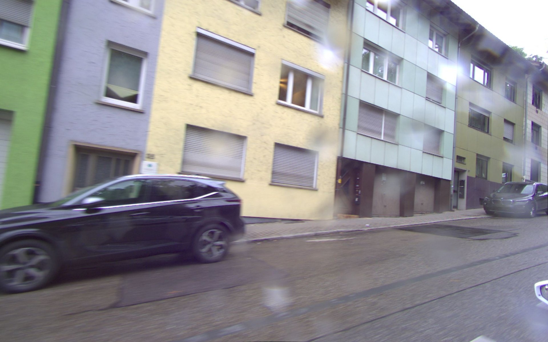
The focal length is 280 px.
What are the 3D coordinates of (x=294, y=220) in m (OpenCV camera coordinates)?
(0.66, 1.60, 9.78)

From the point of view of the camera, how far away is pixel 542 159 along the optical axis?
72.4ft

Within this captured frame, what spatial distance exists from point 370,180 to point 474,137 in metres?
9.26

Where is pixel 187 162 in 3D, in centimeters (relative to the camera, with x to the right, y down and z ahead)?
(-262, -30, 829)

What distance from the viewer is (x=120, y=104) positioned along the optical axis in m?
7.36

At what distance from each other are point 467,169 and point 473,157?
5.98 ft

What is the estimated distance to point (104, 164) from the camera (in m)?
7.34

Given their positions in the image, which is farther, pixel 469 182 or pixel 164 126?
pixel 469 182

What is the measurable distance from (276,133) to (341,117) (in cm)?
302

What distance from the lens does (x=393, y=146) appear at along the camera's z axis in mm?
12860

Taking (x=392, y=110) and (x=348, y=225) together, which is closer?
(x=348, y=225)

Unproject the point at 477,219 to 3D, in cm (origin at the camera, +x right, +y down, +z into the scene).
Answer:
(778, 172, 1088)

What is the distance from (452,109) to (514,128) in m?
7.84

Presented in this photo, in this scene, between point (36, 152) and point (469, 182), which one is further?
point (469, 182)

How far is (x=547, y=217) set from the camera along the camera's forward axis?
11538 millimetres

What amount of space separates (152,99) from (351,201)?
8428 mm

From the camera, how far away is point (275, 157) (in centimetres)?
988

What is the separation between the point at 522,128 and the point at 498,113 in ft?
11.7

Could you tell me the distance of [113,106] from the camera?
23.8ft

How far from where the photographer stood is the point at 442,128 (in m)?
14.9

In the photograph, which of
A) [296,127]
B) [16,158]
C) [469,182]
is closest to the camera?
[16,158]

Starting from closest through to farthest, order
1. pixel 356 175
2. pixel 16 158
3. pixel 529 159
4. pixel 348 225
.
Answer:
pixel 16 158
pixel 348 225
pixel 356 175
pixel 529 159

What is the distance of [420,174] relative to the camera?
14.6 m
